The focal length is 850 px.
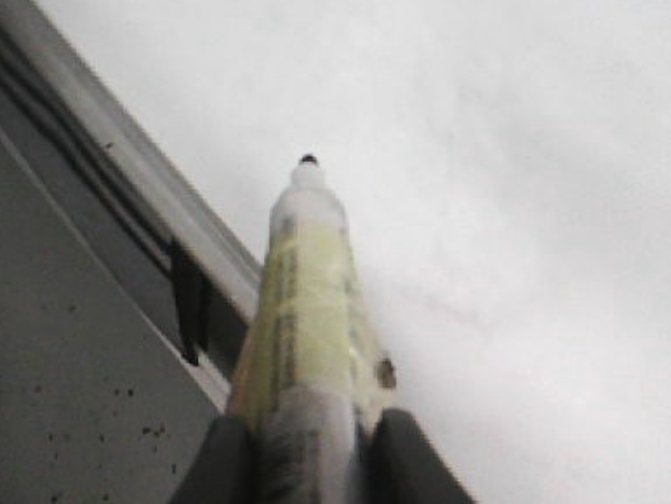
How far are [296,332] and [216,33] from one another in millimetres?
212

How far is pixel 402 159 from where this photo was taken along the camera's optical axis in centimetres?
28.3

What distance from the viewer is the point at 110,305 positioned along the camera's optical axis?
1182 millimetres

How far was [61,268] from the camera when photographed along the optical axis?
3.921 feet

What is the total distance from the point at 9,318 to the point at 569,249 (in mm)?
1039

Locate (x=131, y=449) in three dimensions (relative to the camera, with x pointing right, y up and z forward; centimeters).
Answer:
(-26.5, -25.6, 110.3)

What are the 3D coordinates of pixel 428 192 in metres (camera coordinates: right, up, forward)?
(0.031, 0.020, 0.280)

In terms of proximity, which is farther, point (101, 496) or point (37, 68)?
point (101, 496)

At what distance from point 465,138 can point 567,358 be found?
76 mm

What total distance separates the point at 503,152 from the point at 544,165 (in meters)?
0.01

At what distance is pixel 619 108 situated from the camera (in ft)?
0.81

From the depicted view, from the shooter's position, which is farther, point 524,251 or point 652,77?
point 524,251

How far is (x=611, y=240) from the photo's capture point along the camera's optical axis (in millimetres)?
254

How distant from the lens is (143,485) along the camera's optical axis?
108.6 cm

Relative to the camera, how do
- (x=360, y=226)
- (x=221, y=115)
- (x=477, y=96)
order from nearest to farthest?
(x=477, y=96) → (x=360, y=226) → (x=221, y=115)

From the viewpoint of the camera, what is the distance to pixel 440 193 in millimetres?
278

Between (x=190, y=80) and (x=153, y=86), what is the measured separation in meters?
0.02

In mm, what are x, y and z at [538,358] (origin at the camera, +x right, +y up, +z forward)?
(64, -34, 271)

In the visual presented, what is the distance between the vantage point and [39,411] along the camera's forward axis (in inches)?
43.72

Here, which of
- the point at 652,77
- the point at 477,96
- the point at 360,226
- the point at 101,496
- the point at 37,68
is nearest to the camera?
the point at 652,77

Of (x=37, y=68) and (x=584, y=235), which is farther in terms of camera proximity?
(x=37, y=68)

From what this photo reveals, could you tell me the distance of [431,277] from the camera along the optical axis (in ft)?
0.94

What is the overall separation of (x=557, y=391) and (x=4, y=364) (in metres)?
1.01
